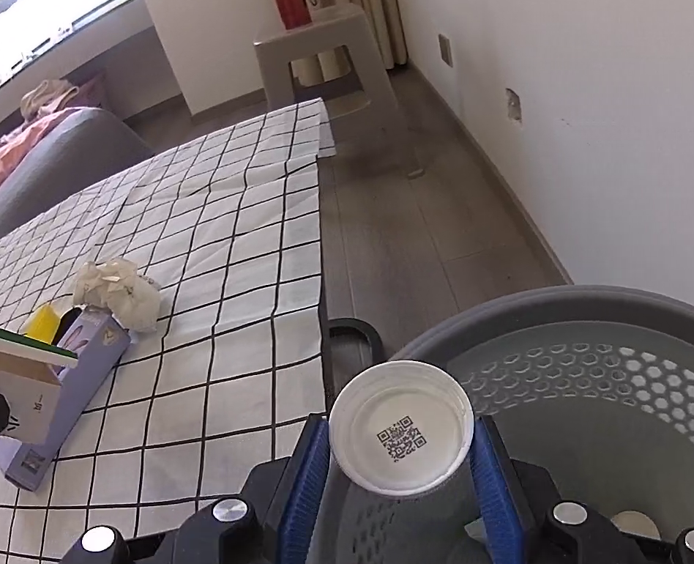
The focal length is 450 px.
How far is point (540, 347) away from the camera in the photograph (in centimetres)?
24.1

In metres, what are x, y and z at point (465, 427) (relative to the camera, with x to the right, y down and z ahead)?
(0.033, 0.040, 0.118)

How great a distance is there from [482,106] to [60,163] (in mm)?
1042

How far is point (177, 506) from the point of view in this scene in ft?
0.712

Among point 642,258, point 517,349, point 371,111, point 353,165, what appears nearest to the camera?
point 517,349

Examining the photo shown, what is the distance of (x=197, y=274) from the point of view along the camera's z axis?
0.365 metres

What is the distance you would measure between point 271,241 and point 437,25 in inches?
43.32

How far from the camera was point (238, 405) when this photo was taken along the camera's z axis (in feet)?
0.840

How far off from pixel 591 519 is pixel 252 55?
2.163 metres

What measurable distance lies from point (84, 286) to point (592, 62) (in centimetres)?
59.1

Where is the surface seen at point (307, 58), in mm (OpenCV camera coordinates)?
(-185, -938, 1732)

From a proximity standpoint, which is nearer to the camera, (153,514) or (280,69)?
(153,514)

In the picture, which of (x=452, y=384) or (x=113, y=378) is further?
(x=113, y=378)

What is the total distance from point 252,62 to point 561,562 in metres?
2.176

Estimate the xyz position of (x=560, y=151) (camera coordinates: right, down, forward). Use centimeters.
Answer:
(33.1, -21.3, 63.6)

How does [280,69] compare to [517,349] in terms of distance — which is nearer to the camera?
[517,349]

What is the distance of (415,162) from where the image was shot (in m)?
1.175

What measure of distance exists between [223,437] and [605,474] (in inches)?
11.06

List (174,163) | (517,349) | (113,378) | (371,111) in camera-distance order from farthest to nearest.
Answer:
(371,111)
(174,163)
(113,378)
(517,349)

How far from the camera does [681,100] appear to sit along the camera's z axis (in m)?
0.315

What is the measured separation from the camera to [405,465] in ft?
0.386

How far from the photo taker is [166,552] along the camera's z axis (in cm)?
6.9

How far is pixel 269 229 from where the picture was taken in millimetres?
379
